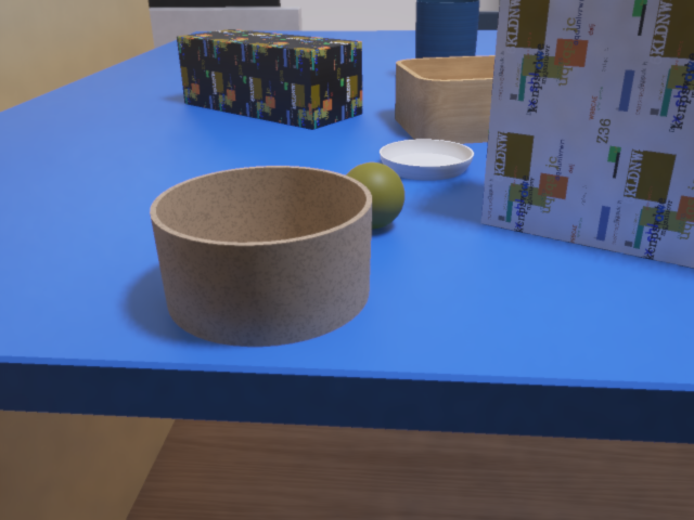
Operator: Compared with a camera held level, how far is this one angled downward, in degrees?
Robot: 26°
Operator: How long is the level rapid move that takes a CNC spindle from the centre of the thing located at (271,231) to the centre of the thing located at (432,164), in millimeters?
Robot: 219 mm
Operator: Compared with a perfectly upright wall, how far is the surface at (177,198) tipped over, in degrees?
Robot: 1°
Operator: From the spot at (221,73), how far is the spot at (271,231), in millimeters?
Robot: 351 mm
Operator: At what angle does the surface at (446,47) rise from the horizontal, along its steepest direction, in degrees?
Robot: 89°
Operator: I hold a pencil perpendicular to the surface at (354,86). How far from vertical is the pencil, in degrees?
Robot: 90°
